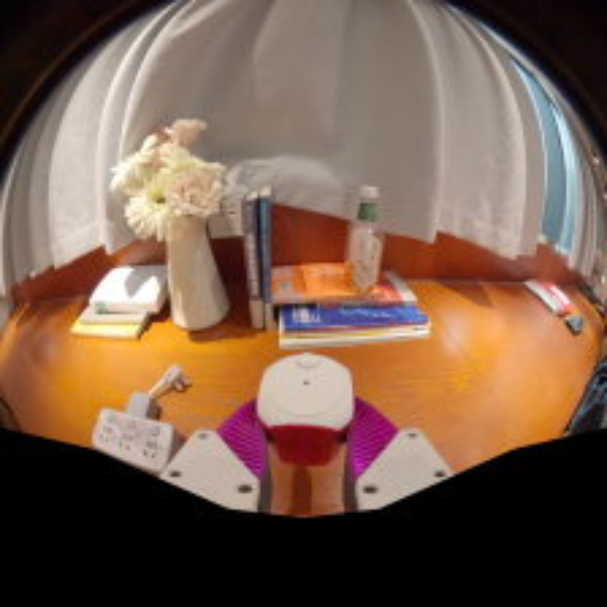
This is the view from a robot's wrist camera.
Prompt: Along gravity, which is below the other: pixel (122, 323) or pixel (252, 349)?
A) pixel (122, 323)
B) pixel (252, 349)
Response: B

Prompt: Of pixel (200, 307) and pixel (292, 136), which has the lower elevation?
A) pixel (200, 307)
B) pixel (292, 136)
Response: A

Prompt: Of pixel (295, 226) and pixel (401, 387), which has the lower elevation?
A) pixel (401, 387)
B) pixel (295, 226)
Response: A

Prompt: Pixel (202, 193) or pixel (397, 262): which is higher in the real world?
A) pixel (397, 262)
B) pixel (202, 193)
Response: B

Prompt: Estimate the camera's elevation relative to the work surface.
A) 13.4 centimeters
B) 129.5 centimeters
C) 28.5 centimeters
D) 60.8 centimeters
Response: C

